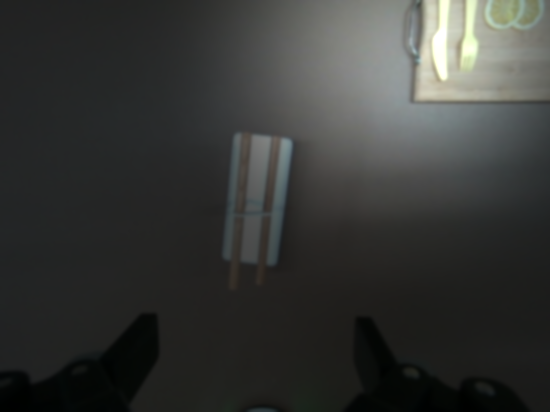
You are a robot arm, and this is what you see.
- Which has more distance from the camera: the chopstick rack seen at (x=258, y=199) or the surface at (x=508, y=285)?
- Given the surface at (x=508, y=285) and the chopstick rack seen at (x=258, y=199), the farther one from the lens is the surface at (x=508, y=285).
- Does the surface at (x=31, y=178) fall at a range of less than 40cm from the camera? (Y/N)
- N
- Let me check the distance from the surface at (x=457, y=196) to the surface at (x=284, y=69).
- Between the surface at (x=457, y=196) and the surface at (x=284, y=69), the distance is 38.9cm.
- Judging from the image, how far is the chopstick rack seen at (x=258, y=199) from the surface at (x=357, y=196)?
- The Euclidean distance from the chopstick rack seen at (x=258, y=199) to the surface at (x=357, y=196) measures 18.9cm.
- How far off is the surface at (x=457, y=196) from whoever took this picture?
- Relative to the camera, the surface at (x=457, y=196) sits at a depth of 61.2cm.
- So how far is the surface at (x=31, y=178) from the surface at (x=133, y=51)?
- The estimated distance from the surface at (x=133, y=51) to the surface at (x=31, y=178) is 30.8cm.
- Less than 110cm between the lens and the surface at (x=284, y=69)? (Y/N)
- Y
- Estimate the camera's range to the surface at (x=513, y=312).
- Judging by eye, the surface at (x=513, y=312) is 65.2cm from the camera.
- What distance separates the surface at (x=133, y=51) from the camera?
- Along the camera's viewing axis, the surface at (x=133, y=51) is 57.6cm out.
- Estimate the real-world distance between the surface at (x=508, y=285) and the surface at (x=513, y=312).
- Measured point to point, the surface at (x=508, y=285) and the surface at (x=513, y=312) are 5.9cm apart.
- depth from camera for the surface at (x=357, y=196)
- The camera depth at the surface at (x=357, y=196) is 61.7cm.
